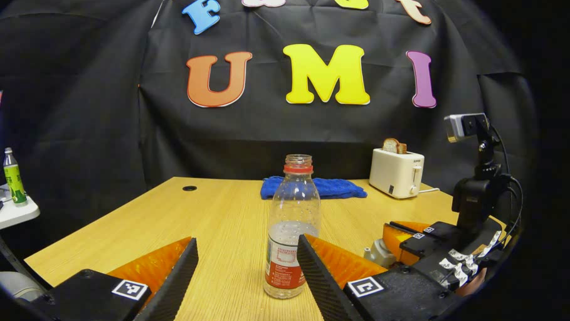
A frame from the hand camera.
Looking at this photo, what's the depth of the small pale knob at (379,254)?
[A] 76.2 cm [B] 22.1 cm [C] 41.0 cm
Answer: B
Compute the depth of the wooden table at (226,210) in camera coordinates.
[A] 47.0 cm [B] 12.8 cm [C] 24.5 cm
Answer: A
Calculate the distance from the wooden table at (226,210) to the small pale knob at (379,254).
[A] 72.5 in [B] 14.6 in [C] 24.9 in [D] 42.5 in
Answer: B
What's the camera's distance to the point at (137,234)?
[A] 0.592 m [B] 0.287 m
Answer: B
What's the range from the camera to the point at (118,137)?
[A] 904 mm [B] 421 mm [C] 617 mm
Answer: C
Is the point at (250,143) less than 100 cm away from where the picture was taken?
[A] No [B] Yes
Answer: B
